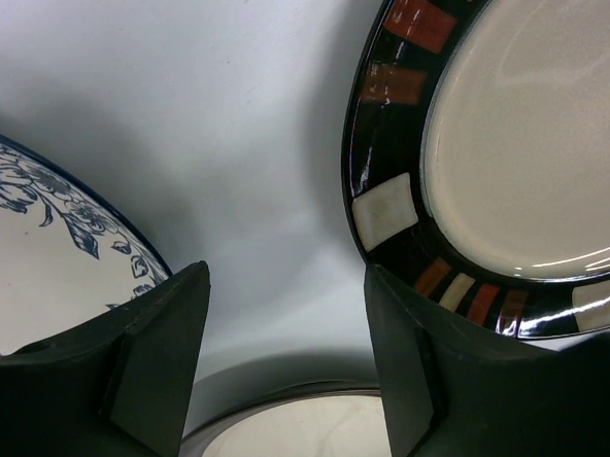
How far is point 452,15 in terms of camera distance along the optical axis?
4.69 inches

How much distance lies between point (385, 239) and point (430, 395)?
9.2cm

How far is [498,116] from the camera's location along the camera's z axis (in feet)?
0.488

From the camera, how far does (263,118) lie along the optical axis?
0.150m

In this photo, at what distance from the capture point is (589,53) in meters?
0.139

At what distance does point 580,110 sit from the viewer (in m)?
0.152

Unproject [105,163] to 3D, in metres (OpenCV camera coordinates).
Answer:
(-0.077, -0.025, 0.155)

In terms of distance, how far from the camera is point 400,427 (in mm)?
101

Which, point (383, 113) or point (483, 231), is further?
point (483, 231)

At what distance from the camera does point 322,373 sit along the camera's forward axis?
0.248 meters

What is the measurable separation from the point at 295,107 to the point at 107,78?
0.066 m

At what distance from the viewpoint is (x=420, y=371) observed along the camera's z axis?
8.2cm

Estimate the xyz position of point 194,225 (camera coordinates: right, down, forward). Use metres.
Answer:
(-0.048, -0.001, 0.176)

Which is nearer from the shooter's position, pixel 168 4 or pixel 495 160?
pixel 168 4

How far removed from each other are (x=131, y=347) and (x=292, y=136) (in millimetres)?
98

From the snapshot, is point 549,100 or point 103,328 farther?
point 549,100

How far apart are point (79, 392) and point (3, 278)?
14.6cm

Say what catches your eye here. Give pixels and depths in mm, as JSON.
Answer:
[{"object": "floral plate", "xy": [32, 274], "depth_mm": 176}]
